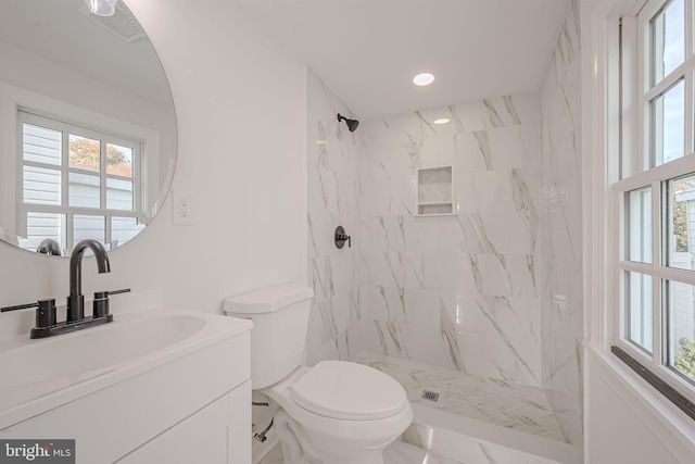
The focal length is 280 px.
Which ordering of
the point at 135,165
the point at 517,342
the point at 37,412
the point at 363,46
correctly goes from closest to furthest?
the point at 37,412, the point at 135,165, the point at 363,46, the point at 517,342

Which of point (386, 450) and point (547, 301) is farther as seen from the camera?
point (547, 301)

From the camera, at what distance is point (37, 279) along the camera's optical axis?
30.1 inches

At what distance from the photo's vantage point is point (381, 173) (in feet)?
8.54

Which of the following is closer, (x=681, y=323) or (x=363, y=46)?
(x=681, y=323)

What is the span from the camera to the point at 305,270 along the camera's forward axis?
181 centimetres

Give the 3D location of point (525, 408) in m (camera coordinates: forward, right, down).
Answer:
(1.85, 1.15, 1.14)

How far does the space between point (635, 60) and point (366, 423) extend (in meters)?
1.62

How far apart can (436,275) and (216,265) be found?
5.81 ft

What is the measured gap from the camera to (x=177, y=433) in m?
0.64

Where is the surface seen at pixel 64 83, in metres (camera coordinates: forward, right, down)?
(0.85, -0.84, -0.44)

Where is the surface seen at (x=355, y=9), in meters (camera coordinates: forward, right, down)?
(1.39, 0.04, -1.09)

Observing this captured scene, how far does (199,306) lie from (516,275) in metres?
2.13

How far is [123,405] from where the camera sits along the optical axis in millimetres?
544

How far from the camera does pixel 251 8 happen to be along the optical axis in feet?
4.57

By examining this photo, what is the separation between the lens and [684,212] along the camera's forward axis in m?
0.76

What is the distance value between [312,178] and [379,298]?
1310mm

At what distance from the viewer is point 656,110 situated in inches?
36.0

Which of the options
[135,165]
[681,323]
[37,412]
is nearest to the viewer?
[37,412]

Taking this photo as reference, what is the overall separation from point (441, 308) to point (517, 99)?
5.70ft

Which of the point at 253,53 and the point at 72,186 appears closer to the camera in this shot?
the point at 72,186

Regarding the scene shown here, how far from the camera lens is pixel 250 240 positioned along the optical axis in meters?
1.40

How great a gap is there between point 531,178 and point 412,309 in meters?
1.39
